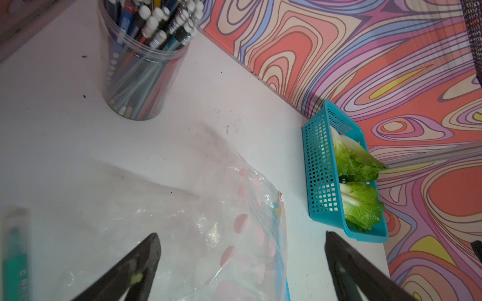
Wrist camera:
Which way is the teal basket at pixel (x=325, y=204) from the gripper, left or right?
Right
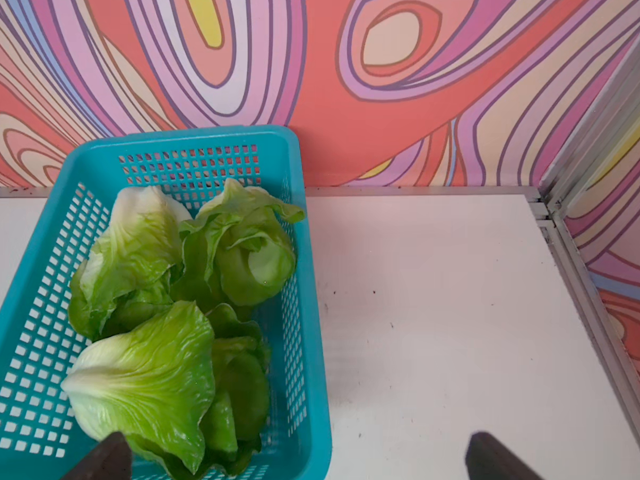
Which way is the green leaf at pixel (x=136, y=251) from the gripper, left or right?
Left
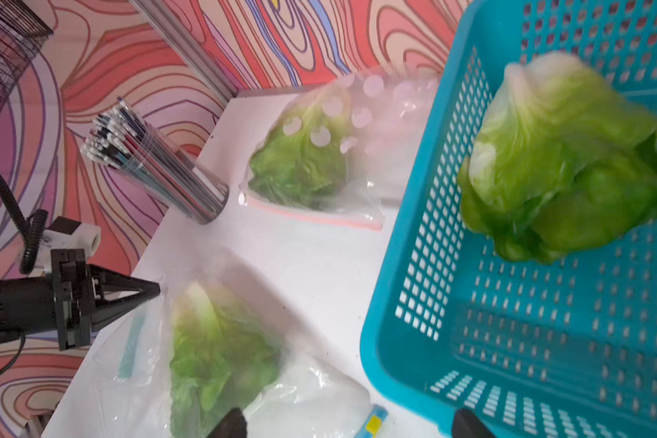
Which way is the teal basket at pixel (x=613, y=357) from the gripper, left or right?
Right
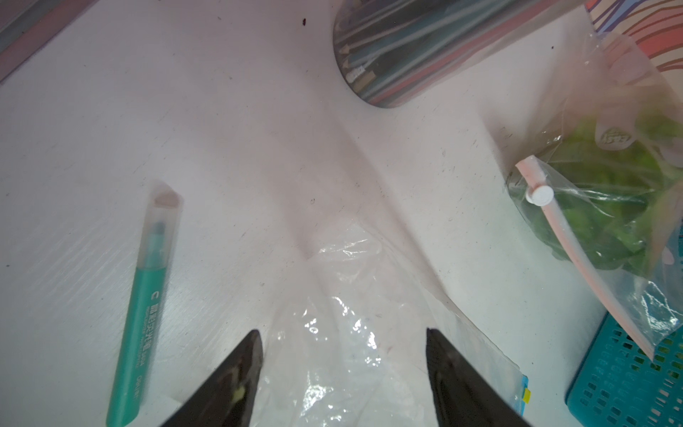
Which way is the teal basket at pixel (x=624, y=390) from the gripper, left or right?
Right
